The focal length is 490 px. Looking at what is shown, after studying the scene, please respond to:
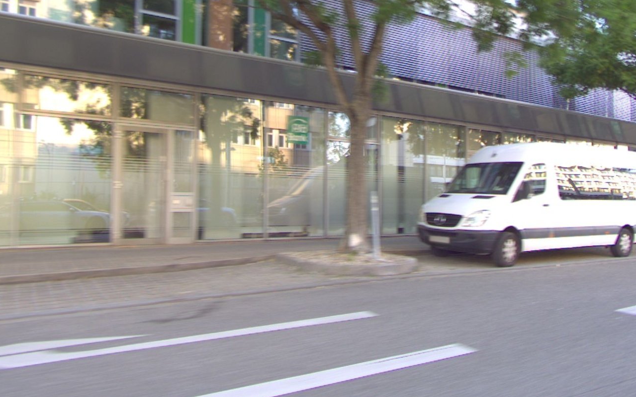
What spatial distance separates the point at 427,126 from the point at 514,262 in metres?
6.91

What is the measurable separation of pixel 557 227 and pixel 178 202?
27.9ft

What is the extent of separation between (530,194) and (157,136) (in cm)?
828

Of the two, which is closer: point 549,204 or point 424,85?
point 549,204

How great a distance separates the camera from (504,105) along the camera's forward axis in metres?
15.1

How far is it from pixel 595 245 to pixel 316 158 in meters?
8.11

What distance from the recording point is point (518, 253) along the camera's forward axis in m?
11.6

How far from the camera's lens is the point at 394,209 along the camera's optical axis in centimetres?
1517

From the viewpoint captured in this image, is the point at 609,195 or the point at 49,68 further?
the point at 609,195

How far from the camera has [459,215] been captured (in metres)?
9.71

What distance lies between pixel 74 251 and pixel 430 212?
718cm

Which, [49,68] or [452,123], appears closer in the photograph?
[49,68]

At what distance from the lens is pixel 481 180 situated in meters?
12.0

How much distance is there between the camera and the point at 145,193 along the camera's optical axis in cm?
1113

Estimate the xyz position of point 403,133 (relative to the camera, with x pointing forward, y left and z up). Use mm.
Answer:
(15447, -2707, 1986)

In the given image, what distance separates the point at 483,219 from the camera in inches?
378

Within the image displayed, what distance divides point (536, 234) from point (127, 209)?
889 cm

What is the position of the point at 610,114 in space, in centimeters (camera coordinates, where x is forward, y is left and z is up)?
(1750, -1043, 288)

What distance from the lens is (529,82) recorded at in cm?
1794

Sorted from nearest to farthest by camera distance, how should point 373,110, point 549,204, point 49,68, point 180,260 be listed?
1. point 180,260
2. point 49,68
3. point 549,204
4. point 373,110

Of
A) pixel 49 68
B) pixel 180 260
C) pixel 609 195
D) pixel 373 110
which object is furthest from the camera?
pixel 373 110

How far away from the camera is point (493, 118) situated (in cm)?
1657

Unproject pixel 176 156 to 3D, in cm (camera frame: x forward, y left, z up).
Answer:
(1164, 340, 97)
